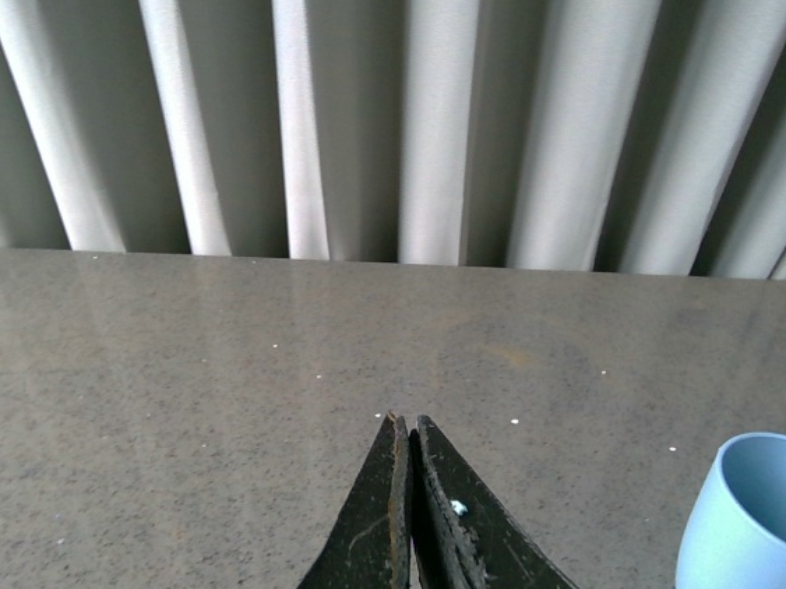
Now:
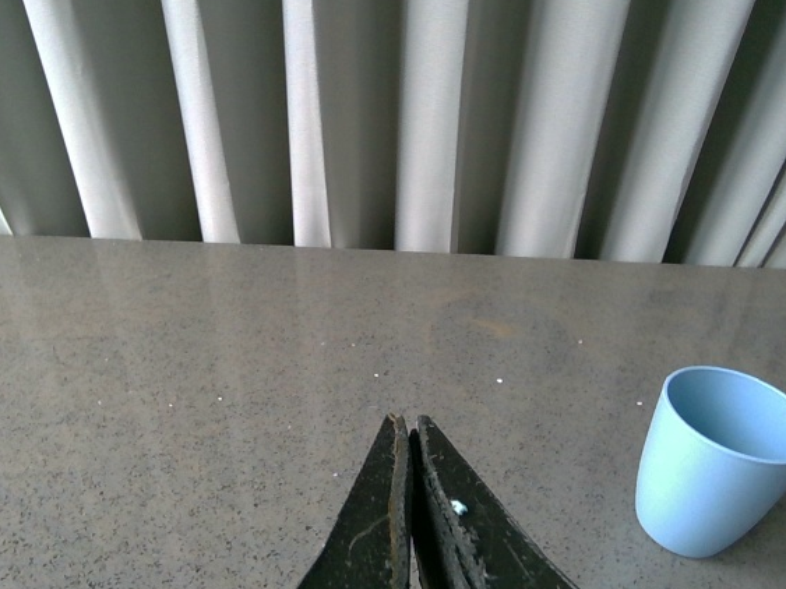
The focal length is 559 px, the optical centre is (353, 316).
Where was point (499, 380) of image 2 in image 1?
[514, 420]
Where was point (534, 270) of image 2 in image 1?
[549, 285]
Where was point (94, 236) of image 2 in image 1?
[74, 249]
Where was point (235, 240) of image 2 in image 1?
[225, 253]
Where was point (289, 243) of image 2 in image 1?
[284, 256]
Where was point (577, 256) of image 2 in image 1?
[596, 268]
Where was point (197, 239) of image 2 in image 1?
[185, 251]
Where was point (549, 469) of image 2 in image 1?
[574, 534]
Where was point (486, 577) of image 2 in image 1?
on the gripper
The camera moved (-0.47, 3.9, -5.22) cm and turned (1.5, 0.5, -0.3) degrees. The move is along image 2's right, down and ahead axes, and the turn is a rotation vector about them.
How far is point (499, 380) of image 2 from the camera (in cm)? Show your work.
Same point in image 1: (514, 420)
Lens distortion: small
Corrected for the turn = (514, 420) rotated by (-1.5, -0.5, 0.3) degrees = (509, 436)
Disparity in y = 436 - 380 = 56 px
Pixels from centre = 436 - 316 = 120 px
Depth = (focal length * move down - pixels from centre * move ahead) / disparity = (559 * 3.9 - 120 * (-5.22)) / 56 = (2180.1 - (-626.4)) / 56 = 2806.5 / 56 = 50.1 cm
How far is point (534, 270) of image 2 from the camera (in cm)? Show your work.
Same point in image 1: (549, 285)
Lens distortion: small
Corrected for the turn = (549, 285) rotated by (-1.5, -0.5, 0.3) degrees = (543, 301)
Disparity in y = 301 - 270 = 31 px
Pixels from centre = 301 - 316 = -15 px
Depth = (focal length * move down - pixels from centre * move ahead) / disparity = (559 * 3.9 - (-15) * (-5.22)) / 31 = (2180.1 - 78.3) / 31 = 2101.8 / 31 = 67.8 cm
